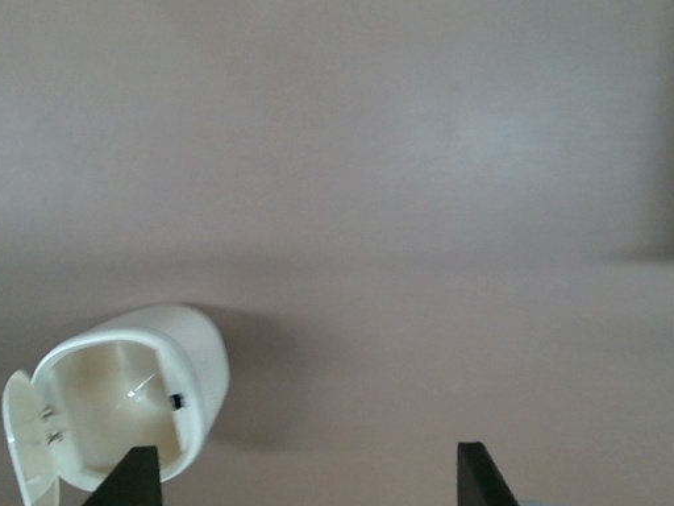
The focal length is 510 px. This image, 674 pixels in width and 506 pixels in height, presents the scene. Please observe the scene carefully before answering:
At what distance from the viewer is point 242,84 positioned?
497 mm

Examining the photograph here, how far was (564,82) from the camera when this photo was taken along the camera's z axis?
489mm

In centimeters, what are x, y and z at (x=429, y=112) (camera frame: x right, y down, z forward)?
(9.1, -13.7, 49.6)

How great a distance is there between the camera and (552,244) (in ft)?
1.675

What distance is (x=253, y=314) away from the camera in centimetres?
52.7

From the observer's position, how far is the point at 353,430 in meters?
0.542

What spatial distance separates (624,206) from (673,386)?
0.204 meters

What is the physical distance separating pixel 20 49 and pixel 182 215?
220 mm

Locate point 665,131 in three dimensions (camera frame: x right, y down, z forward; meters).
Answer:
(0.323, -0.120, 0.492)

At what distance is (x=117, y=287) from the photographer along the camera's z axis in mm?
526

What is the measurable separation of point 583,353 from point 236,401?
0.372m

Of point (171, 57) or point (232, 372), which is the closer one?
point (171, 57)

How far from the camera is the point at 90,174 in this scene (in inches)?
20.13

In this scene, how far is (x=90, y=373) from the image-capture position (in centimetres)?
44.5

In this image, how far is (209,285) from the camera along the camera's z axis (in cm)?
52.4

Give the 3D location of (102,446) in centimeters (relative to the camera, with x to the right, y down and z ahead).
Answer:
(-20.3, 16.7, 43.4)

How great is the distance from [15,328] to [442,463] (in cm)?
47.9

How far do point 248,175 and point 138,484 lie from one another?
16.12 inches

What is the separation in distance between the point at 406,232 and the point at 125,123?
0.977 ft

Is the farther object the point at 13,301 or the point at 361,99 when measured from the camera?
the point at 13,301
